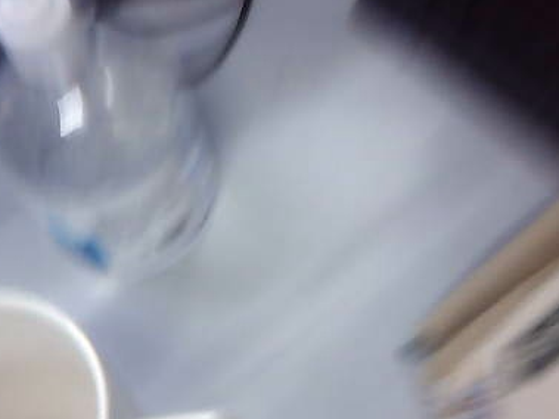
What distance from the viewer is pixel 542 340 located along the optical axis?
0.217m

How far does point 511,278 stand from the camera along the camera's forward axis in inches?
9.33

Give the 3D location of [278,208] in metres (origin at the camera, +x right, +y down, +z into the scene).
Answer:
(-0.001, 0.000, 0.353)

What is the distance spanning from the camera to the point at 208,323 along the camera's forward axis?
32.1 centimetres

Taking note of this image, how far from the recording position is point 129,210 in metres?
0.295

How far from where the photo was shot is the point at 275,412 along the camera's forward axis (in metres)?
0.294

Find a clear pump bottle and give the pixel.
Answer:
(92, 140)

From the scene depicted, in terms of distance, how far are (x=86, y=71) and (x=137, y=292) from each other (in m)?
0.116

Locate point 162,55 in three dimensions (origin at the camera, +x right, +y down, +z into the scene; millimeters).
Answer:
(-73, -97, 425)

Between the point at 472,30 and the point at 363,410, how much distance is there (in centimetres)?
20.5

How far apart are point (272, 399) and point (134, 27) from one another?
264mm

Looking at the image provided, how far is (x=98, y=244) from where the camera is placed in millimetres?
309

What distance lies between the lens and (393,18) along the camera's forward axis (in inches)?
14.89

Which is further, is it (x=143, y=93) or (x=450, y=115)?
(x=450, y=115)

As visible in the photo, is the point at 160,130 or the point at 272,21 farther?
the point at 272,21

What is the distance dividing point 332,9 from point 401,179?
137 millimetres

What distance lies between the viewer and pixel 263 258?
337 mm

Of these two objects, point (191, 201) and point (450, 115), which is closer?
point (191, 201)
